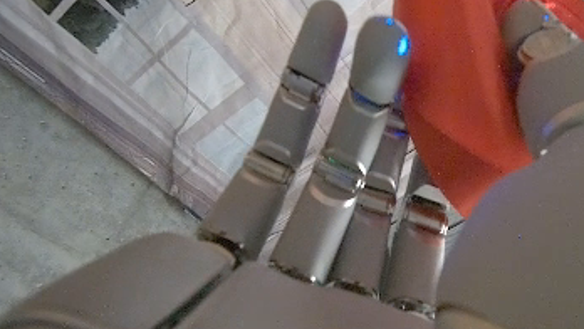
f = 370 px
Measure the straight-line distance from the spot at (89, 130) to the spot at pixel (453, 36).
The actual distance between the spot at (89, 130) and the spot at pixel (453, 36) is close to 0.839 m.
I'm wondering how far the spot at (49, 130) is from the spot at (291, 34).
The Euclidean distance from the spot at (291, 34) to the spot at (49, 130) measures 0.485 m.
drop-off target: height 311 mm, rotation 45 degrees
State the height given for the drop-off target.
The drop-off target's height is 311 mm.
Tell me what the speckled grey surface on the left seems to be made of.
Possibly concrete or stone
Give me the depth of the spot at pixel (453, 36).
The range from the camera to the spot at pixel (453, 36) is 0.100 m.
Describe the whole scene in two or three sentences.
A grey robotic hand with jointed fingers reaches across the view, with a smooth red item beside it on the right. Behind the fingers is a pale sheet or panel with a printed-looking pattern of lines and rectangles. A speckled grey surface fills the left side.
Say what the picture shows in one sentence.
The picture shows a close view of a grey robotic hand next to a red item, with a pale patterned sheet or panel and a grey surface behind it.
